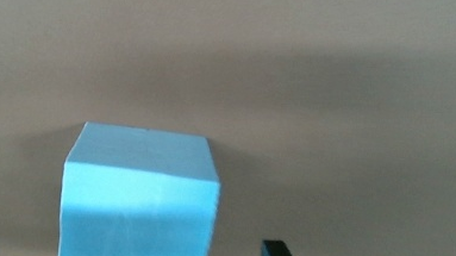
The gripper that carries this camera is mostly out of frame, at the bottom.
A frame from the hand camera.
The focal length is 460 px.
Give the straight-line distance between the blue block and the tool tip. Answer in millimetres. 15
